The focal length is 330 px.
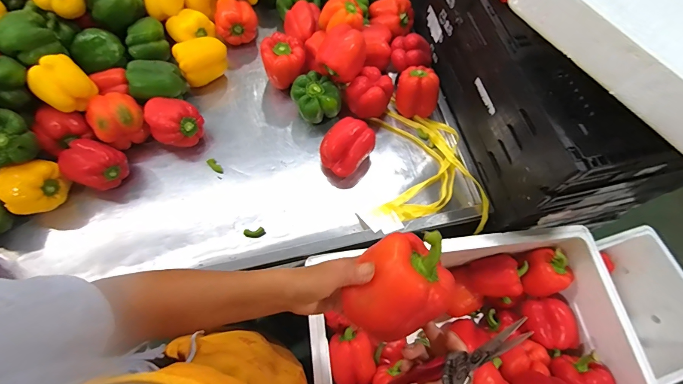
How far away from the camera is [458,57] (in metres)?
0.646

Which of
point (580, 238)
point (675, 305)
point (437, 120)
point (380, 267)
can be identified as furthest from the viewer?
point (675, 305)

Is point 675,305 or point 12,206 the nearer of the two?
point 12,206

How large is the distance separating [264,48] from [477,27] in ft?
1.305

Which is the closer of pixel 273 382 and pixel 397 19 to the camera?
pixel 273 382

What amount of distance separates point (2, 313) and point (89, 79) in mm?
564

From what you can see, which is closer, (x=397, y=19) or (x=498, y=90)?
(x=498, y=90)

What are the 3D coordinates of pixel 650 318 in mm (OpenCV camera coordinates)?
(942, 386, 1019)

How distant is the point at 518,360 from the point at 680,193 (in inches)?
66.92

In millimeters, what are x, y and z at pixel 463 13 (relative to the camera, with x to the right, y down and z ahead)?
(221, -321, 603)

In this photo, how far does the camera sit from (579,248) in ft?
2.052

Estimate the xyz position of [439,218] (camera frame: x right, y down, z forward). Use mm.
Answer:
(178, 49, 610)

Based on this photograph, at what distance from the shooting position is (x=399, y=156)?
679 millimetres

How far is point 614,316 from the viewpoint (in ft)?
1.899

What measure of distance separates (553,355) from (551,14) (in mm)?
599

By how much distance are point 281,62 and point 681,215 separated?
2042 mm

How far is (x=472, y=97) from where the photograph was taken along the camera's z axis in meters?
0.627

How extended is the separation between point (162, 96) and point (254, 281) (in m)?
0.483

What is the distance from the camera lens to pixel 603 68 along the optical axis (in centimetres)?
40.1

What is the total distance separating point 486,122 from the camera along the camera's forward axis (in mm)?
600

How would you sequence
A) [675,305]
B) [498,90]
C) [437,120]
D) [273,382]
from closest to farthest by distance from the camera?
[273,382]
[498,90]
[437,120]
[675,305]

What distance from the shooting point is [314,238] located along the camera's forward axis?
60.3 cm

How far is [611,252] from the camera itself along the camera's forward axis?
1054 millimetres
